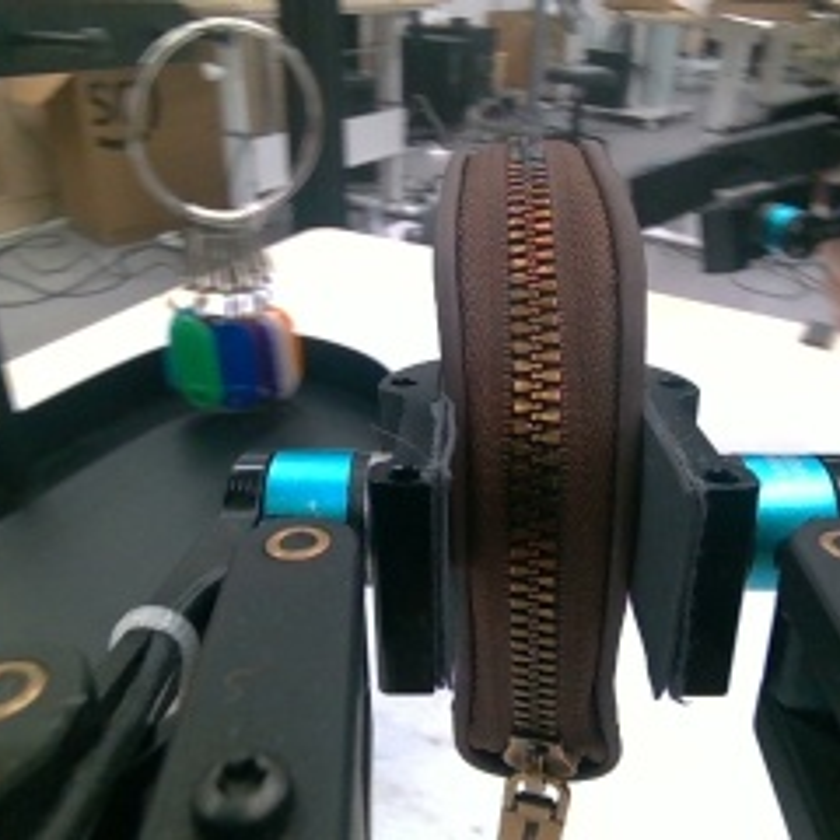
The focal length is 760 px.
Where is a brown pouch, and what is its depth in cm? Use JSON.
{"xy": [540, 257], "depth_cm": 9.1}
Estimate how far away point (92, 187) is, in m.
2.322
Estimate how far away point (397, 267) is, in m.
0.599
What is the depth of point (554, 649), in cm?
9.6
